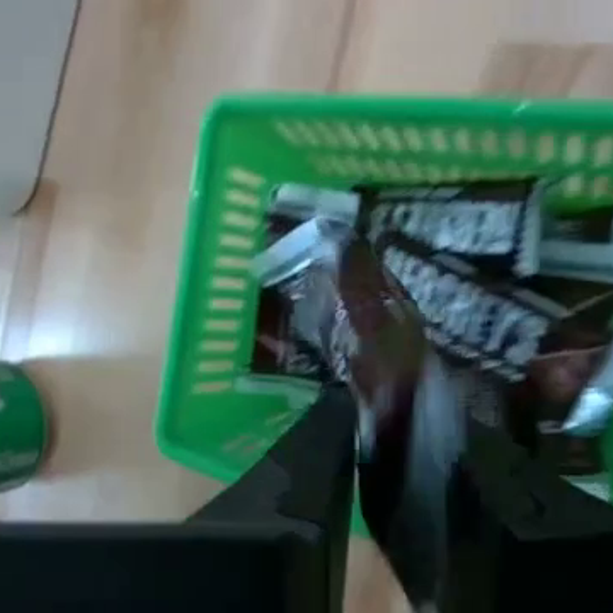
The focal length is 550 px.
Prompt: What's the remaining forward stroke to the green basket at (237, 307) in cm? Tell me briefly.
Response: 8.0 cm ahead.

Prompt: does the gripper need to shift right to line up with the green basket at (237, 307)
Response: No.

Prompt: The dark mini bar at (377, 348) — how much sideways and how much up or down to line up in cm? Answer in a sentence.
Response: Shift it 0.2 cm to the left and 1.8 cm up.

